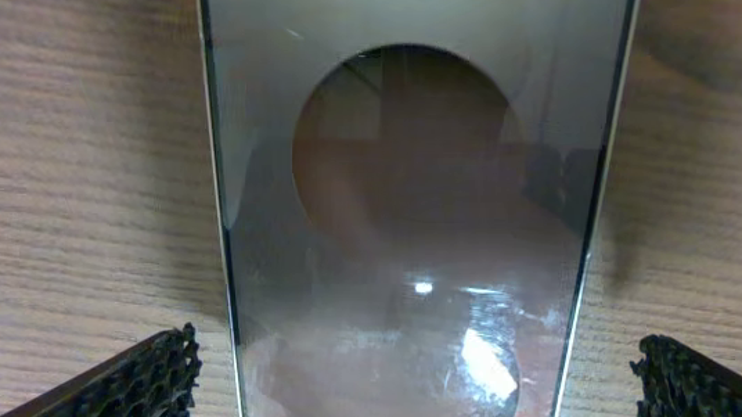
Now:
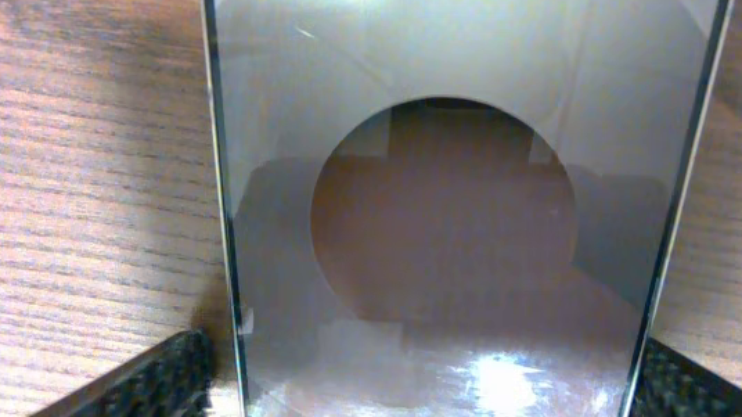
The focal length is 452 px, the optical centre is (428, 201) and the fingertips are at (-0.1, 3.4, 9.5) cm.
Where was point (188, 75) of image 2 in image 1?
[179, 30]
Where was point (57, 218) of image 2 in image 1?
[58, 164]
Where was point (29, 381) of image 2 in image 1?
[33, 322]
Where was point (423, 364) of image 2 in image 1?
[395, 292]
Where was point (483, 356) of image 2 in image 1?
[447, 283]
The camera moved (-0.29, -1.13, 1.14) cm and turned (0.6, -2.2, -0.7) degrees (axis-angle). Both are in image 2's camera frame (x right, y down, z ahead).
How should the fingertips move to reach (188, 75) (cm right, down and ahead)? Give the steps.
In image 1: (179, 30)
Lens distortion: small
Without the rotation = (179, 30) rotated by (-0.6, 2.2, 0.7) degrees = (204, 36)
Shift in y = 36 − 75 = -39 px
Pixels from centre = 36 − 201 = -165 px
Depth = (focal length × move down − pixels from centre × move ahead) / shift = (452 × (-1.13) − (-165) × 1.14) / (-39) = (-510.76 − (-188.1)) / (-39) = -322.66 / (-39) = 8.3 cm
Right of the camera = (x − centre x) × depth / focal length = (188 − 428) × 8.3 / 452 = -4.4 cm
Down from the camera = (y − centre y) × depth / focal length = (75 − 201) × 8.3 / 452 = -2.3 cm
From the fingertips = (right, down, depth) − fingertips = (-4.4, -2.3, 8.3) − (-0.1, 3.4, 9.5) = (-4.3, -5.7, -1.2) cm
Between the fingers? no
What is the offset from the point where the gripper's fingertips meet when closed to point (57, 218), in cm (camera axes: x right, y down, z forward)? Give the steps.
In image 1: (58, 164)
Lens distortion: small
Without the rotation = (58, 164) rotated by (-0.6, 2.2, 0.7) degrees = (87, 166)
Shift in y = 166 − 218 = -52 px
Pixels from centre = 166 − 201 = -35 px
Depth = (focal length × move down − pixels from centre × move ahead) / shift = (452 × (-1.13) − (-35) × 1.14) / (-52) = (-510.76 − (-39.9)) / (-52) = -470.86 / (-52) = 9.1 cm
Right of the camera ≈ -7.6 cm
Down from the camera ≈ 0.3 cm
From the fingertips = (right, down, depth) − fingertips = (-7.6, 0.3, 9.1) − (-0.1, 3.4, 9.5) = (-7.5, -3.1, -0.4) cm
Between the fingers? no
